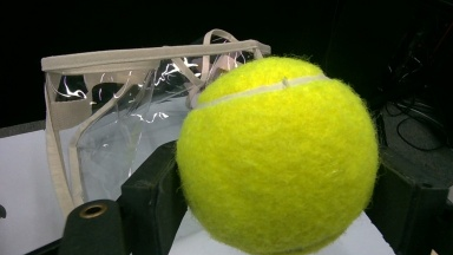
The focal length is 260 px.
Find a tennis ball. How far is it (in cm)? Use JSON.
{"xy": [276, 156], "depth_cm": 6.3}
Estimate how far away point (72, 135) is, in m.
0.399
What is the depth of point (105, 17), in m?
0.954
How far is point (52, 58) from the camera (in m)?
0.204
